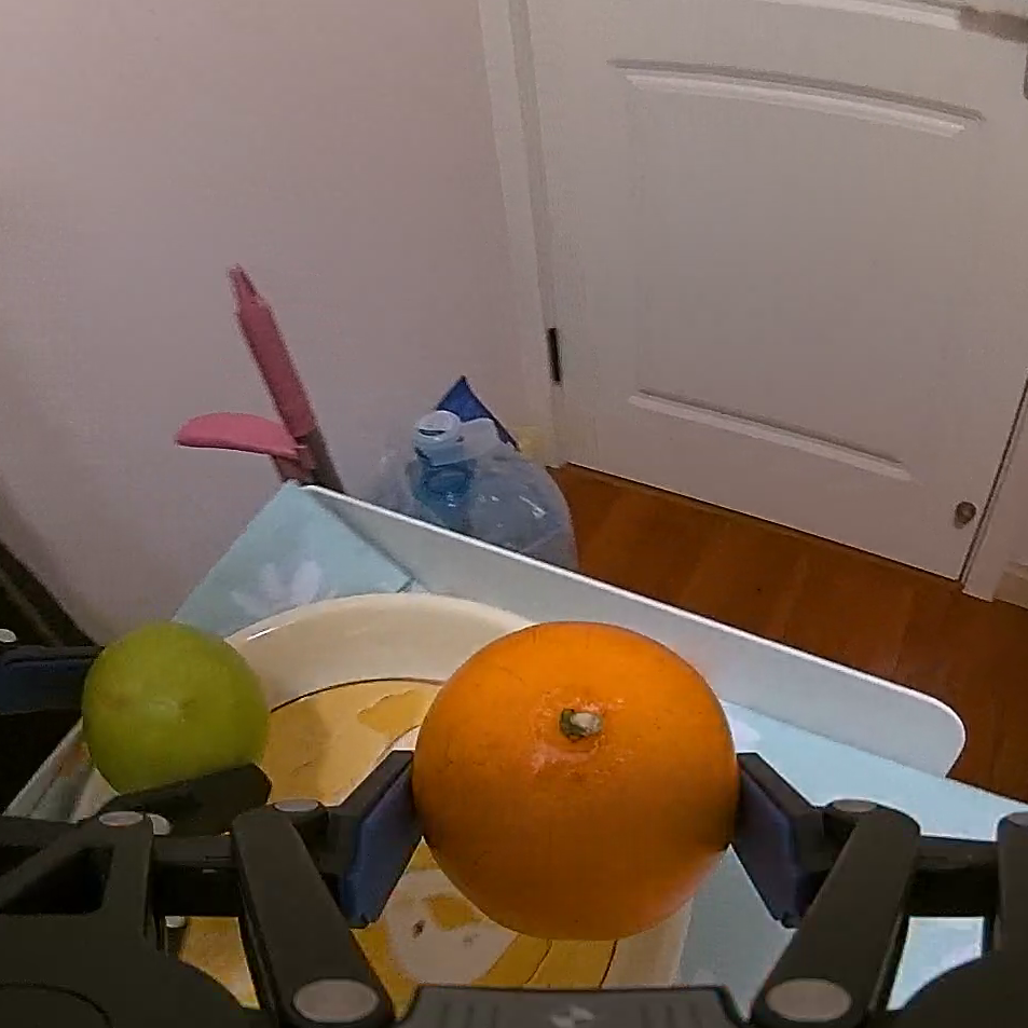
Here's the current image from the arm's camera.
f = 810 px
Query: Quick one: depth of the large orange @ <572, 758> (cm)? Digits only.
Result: 11.4
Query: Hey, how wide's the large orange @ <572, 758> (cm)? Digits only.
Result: 5.1
